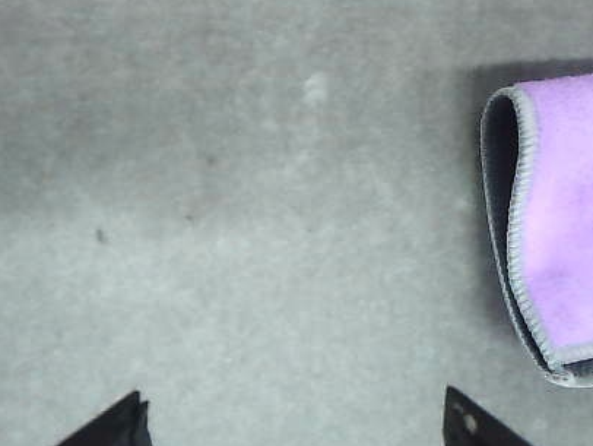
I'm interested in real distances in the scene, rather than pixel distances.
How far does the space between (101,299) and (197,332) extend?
0.110 feet

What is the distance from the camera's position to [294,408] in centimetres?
23.6

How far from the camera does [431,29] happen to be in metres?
0.241

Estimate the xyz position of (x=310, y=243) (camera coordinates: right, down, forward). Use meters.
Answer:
(0.005, 0.007, 0.233)

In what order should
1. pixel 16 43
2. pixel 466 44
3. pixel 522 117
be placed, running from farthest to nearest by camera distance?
pixel 466 44, pixel 522 117, pixel 16 43

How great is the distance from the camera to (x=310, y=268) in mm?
234

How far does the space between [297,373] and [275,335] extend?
1.7cm

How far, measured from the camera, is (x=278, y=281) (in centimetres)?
23.1

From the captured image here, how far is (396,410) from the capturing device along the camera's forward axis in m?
0.248

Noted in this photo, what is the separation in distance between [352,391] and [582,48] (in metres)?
0.157

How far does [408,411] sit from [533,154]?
105mm

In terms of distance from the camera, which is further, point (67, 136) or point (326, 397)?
point (326, 397)

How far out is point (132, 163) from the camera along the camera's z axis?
0.214 meters

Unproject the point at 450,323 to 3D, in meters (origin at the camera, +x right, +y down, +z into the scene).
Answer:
(0.059, 0.039, 0.252)

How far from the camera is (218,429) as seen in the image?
0.228 meters

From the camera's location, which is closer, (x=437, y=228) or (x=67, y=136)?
(x=67, y=136)

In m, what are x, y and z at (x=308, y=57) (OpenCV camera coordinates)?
(0.004, -0.056, 0.229)

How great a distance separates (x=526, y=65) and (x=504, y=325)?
0.326 feet

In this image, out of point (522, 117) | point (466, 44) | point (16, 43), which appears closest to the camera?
point (16, 43)

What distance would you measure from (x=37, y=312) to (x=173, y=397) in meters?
0.052

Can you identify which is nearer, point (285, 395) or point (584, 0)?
point (285, 395)

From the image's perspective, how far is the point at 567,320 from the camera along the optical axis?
0.790 ft

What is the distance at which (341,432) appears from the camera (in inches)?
9.53
